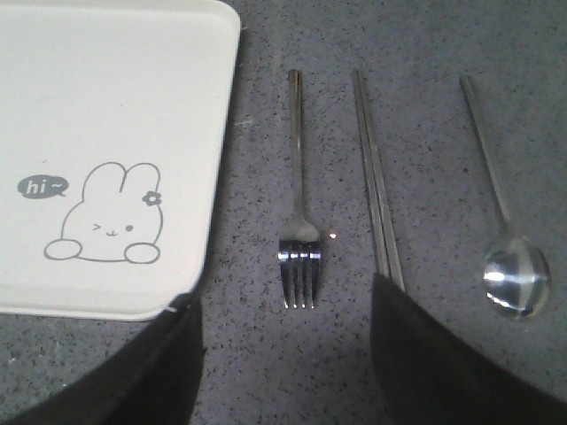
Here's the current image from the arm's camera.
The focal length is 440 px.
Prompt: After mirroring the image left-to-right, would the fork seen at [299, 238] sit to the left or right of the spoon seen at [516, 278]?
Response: Right.

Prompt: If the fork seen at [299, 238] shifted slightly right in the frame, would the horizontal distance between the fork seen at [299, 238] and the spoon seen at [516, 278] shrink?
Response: Yes.

